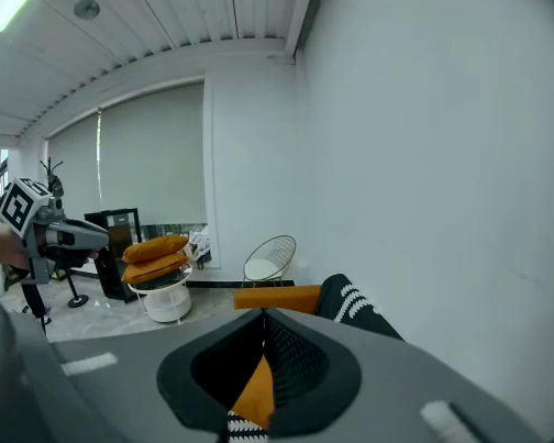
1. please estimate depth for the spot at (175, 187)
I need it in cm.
166.2cm
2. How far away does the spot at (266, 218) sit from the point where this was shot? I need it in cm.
166.9cm
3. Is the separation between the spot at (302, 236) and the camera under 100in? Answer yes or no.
Yes
